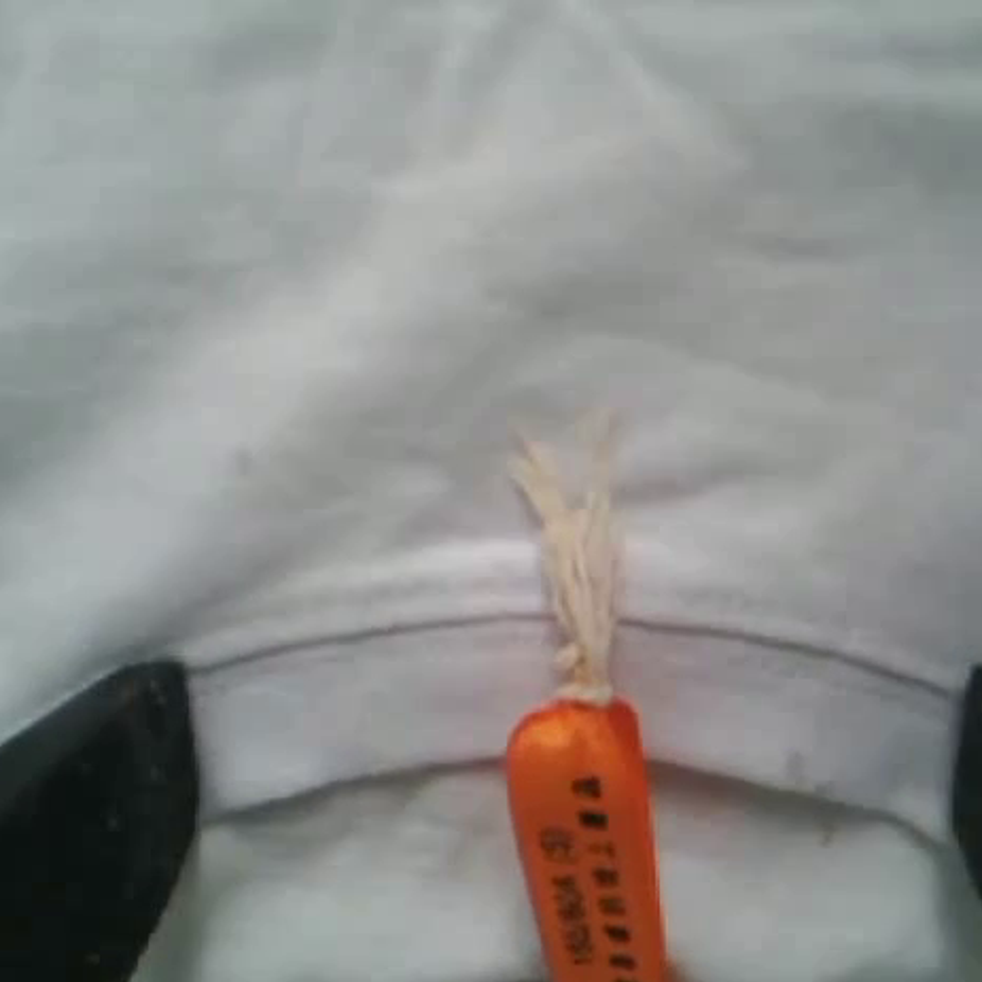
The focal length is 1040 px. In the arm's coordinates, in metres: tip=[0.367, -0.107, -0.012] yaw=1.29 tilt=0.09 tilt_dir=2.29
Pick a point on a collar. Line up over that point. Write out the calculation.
Collar: at (787, 700)
Going straight down, the gripper lands at: (585, 740)
Offset right in the image ≈ 0.024 m
Offset up in the image ≈ 0.004 m
Image right, in the arm's axes = (cos(yaw), sin(yaw)) = (cos(1.29), sin(1.29)) = (0.277, 0.961)
Image up, in the arm's axes = (-sin(yaw), cos(yaw)) = (-0.961, 0.277)
Move = offset right × image right + offset up × image up = 0.024 × (0.277, 0.961) + 0.004 × (-0.961, 0.277) = (0.003, 0.024) m
Target = tip + move = (0.367, -0.107) + (0.003, 0.024) = (0.370, -0.083) m
Length of the move = √(0.003² + 0.024²) = 0.024 m
Lined up before the move (within 0.02 m)? 0.024 ≥ 0.02, so no
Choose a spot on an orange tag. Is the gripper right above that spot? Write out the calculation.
Orange tag: at (588, 902)
Going straight down, the gripper lands at: (585, 740)
Offset right in the image ≈ -0.001 m
Offset up in the image ≈ -0.013 m
Image right, in the arm's axes = (cos(yaw), sin(yaw)) = (cos(1.29), sin(1.29)) = (0.277, 0.961)
Image up, in the arm's axes = (-sin(yaw), cos(yaw)) = (-0.961, 0.277)
Move = offset right × image right + offset up × image up = -0.001 × (0.277, 0.961) + (-0.013) × (-0.961, 0.277) = (0.012, -0.005) m
Target = tip + move = (0.367, -0.107) + (0.012, -0.005) = (0.379, -0.112) m
Length of the move = √(0.012² + (-0.005)²) = 0.013 m
Lined up (within 0.02 m)? 0.013 < 0.02, so yes
